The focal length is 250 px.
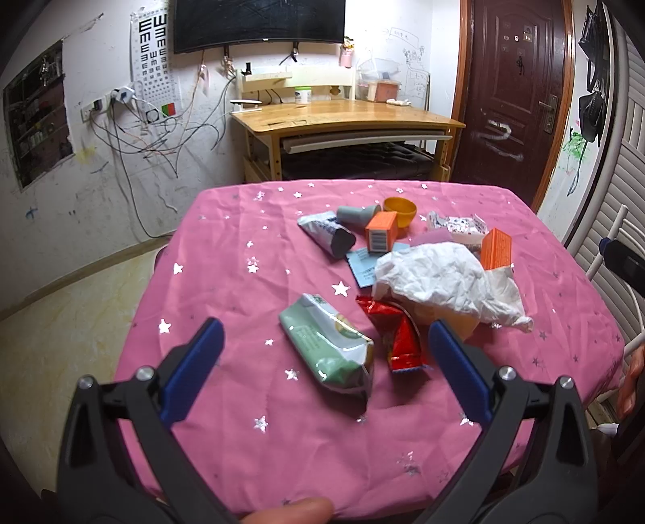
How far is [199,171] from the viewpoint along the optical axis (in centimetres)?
125.2

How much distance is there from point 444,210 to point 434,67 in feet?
6.488

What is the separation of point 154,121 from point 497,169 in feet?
7.273

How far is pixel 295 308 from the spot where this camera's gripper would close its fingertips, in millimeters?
55

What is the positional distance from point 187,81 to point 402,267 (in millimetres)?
1396

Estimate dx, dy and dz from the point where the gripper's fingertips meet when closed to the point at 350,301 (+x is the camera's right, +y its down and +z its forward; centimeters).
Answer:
(2.1, 0.4, 7.5)

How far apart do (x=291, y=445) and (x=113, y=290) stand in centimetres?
160.7

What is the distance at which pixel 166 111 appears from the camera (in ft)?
3.113

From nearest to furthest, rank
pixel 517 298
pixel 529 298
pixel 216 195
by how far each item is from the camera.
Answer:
pixel 517 298 → pixel 529 298 → pixel 216 195

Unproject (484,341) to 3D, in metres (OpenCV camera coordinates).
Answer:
(0.133, 0.073, 0.169)

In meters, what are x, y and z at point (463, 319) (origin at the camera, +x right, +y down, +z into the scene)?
(0.092, 0.043, 0.145)

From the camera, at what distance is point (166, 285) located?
0.212 m

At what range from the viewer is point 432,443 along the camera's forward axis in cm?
11.3

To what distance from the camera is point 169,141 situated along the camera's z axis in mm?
1054

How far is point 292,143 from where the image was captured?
817mm

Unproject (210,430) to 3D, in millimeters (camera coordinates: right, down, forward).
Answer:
(-75, 114, 119)

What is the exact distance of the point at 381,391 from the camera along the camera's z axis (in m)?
0.146

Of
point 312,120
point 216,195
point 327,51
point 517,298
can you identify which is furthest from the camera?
point 327,51

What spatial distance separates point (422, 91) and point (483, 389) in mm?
2208

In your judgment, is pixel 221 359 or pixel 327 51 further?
pixel 327 51

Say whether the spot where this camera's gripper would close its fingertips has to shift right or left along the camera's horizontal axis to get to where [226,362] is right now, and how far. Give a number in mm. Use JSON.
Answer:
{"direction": "left", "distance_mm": 72}

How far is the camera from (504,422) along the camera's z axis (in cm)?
4.3

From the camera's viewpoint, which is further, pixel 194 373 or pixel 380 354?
pixel 380 354

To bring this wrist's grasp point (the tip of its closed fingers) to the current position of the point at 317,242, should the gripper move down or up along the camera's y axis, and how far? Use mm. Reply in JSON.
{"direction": "up", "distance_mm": 47}

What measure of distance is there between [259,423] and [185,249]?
0.679 feet

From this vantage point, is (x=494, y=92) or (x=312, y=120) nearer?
(x=312, y=120)

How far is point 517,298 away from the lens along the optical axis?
148 millimetres
